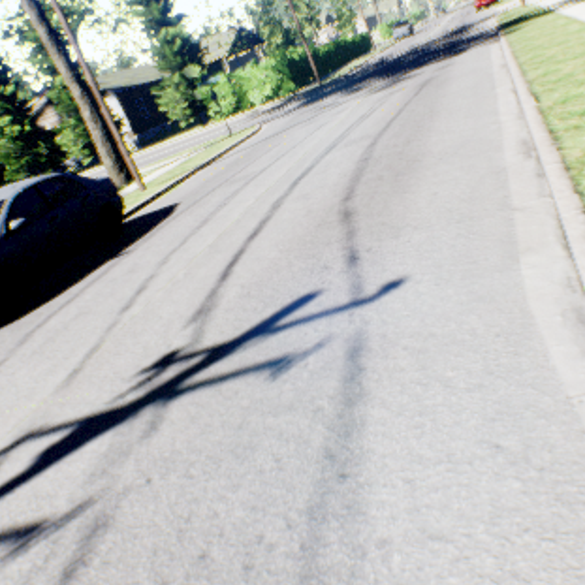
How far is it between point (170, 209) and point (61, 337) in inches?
235

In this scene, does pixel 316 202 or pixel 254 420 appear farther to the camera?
pixel 316 202

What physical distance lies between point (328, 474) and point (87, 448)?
200 cm

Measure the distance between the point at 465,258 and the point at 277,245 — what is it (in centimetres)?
280

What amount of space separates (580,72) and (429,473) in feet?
27.4

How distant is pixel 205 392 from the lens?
14.2 feet

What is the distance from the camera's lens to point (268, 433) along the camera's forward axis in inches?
140

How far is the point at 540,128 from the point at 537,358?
455cm

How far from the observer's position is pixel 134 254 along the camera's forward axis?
961cm

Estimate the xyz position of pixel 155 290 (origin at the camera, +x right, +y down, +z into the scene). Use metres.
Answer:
(-1.60, -0.07, 7.22)

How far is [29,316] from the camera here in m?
8.53

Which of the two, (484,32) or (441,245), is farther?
(484,32)

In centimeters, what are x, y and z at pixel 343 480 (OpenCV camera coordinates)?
(24, 85, 292)

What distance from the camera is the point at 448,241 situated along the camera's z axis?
507 cm

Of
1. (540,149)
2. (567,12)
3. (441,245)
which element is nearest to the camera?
(441,245)

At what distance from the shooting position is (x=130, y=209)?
14.0 metres

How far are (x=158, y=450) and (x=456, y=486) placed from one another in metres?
1.97

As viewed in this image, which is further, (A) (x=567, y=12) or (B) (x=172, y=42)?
(B) (x=172, y=42)

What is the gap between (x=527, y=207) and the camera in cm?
507

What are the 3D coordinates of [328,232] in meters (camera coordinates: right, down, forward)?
(0.41, -0.70, 6.66)

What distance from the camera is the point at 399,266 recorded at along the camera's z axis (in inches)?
197

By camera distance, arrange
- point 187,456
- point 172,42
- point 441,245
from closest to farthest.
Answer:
point 187,456 → point 441,245 → point 172,42

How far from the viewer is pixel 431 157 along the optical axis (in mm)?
8004
